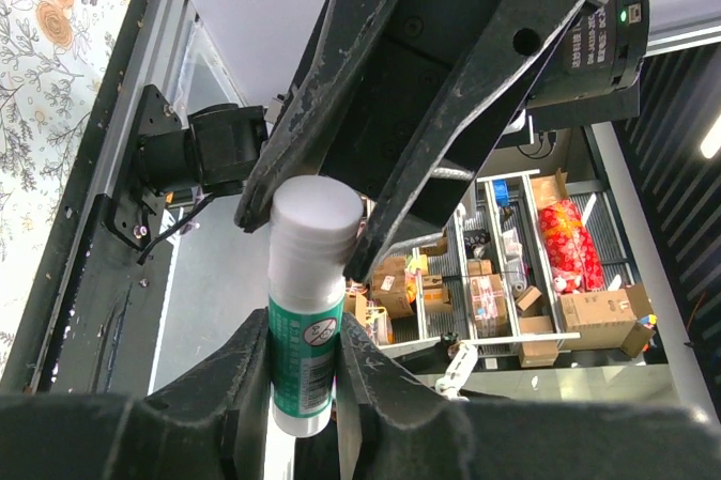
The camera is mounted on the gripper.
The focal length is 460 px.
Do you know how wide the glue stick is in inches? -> 0.7 inches.
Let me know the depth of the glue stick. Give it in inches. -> 3.9 inches.
